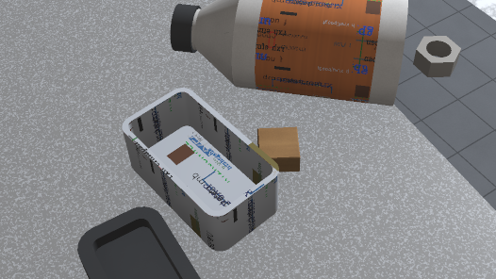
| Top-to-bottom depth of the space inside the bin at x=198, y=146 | 3cm |
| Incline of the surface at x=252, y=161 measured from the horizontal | 90° |
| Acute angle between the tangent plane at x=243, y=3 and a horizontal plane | 14° |
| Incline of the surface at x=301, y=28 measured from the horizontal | 36° |
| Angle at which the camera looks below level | 50° |
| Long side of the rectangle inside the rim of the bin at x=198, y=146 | 8cm |
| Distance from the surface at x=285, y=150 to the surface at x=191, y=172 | 6cm |
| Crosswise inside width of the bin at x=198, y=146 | 4cm |
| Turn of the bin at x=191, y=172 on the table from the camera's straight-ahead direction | 40° |
